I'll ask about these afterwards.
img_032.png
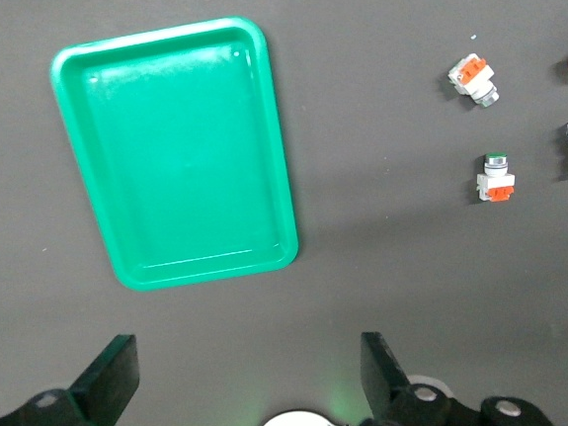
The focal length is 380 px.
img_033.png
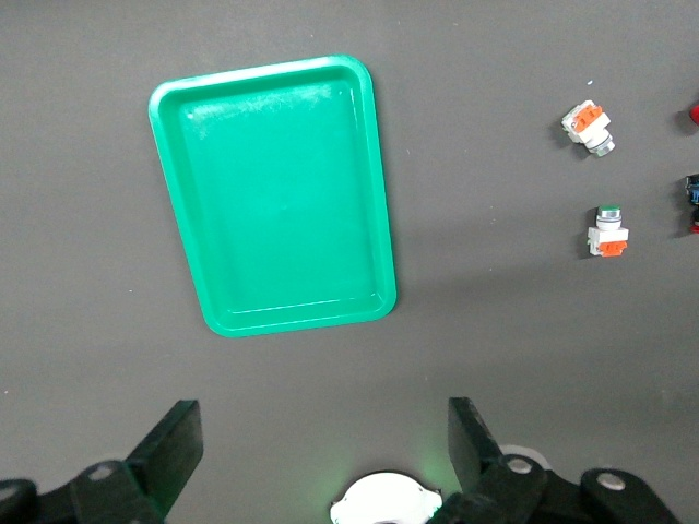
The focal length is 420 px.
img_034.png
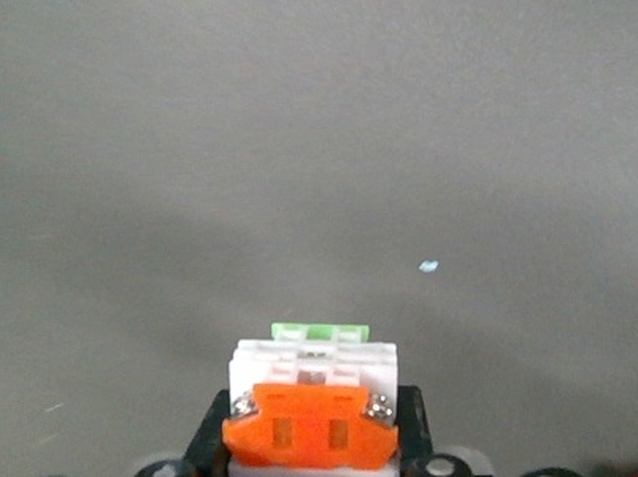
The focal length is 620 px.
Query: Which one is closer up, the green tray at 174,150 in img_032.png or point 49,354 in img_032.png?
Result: The green tray at 174,150 in img_032.png
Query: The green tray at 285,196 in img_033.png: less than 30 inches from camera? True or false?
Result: True
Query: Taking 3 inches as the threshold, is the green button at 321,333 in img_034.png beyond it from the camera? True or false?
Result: True
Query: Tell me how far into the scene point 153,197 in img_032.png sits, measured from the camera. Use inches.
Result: Around 21.1 inches
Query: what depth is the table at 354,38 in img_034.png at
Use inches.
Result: Around 8.8 inches
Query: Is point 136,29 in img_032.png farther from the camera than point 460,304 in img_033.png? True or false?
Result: False
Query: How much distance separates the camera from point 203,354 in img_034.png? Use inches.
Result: Around 10.7 inches
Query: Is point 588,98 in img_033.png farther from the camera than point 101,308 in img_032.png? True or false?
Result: False
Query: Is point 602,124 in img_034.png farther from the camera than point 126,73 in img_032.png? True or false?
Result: False
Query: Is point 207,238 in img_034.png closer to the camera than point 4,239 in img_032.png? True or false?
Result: True
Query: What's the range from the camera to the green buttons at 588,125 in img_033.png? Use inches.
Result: Around 19.5 inches
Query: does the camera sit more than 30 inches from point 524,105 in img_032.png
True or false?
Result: False
